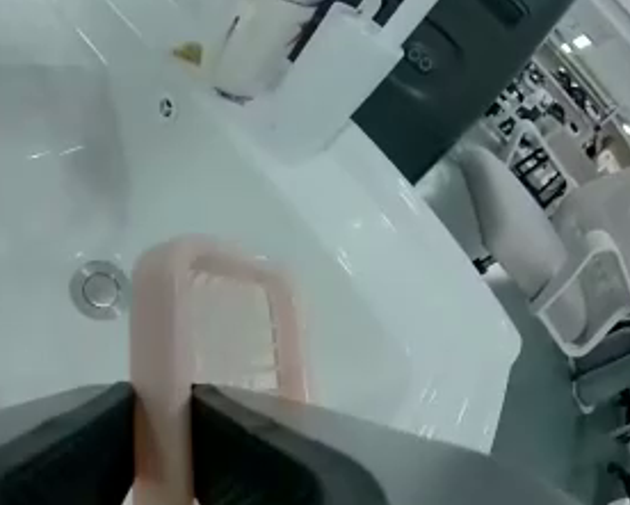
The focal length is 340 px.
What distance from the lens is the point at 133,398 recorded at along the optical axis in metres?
0.10

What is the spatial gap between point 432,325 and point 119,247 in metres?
0.28

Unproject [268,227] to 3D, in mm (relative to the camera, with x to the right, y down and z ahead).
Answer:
(-34, -19, 260)

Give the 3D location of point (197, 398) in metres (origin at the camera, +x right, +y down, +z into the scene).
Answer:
(-0.033, 0.045, 0.098)

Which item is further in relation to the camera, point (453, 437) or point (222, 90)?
point (222, 90)

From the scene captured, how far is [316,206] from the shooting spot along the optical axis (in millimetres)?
263

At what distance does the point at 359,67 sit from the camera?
21.1 centimetres

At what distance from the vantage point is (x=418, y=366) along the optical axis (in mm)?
238

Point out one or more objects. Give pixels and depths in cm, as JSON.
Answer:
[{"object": "pink plastic dish", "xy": [160, 323], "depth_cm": 10.2}]

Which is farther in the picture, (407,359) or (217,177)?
(217,177)

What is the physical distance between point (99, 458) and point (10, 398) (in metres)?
0.20

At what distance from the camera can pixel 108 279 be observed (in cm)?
28.4

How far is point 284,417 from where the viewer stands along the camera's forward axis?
0.09m

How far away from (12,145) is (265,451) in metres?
0.34

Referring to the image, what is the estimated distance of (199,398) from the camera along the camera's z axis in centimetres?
9.7

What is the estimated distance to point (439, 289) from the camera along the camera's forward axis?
0.28 metres

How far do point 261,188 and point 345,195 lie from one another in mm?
68
